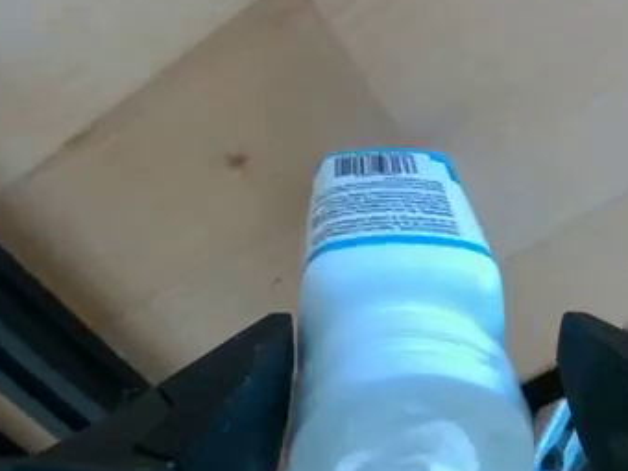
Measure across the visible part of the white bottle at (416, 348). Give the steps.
Actual span ~ 3.5 cm
Edges: (299, 337), (507, 358)
Apparent span = sqrt((507 - 299)**2 + (358 - 337)**2) = 209 px
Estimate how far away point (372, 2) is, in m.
0.139
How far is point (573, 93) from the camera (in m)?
0.150
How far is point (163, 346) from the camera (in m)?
0.189
